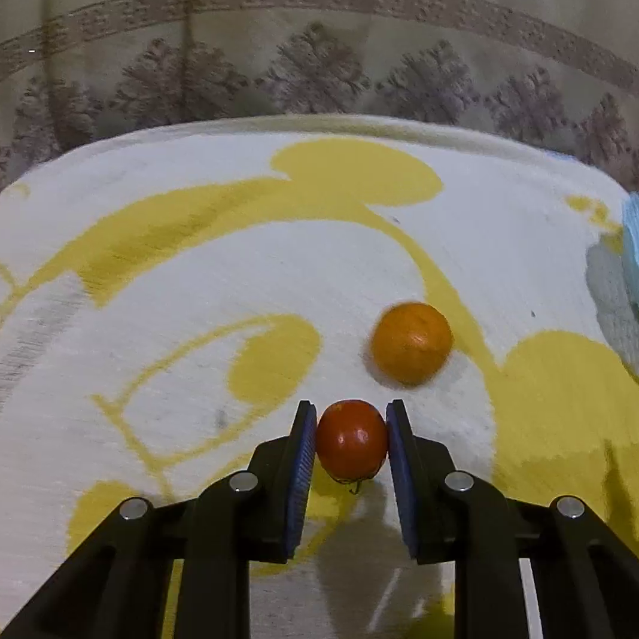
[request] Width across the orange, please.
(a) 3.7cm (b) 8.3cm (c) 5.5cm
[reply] (a) 3.7cm
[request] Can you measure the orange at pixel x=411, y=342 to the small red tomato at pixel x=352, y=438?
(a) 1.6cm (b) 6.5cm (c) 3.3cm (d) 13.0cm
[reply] (b) 6.5cm
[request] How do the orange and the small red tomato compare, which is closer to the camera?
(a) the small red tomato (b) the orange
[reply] (a) the small red tomato
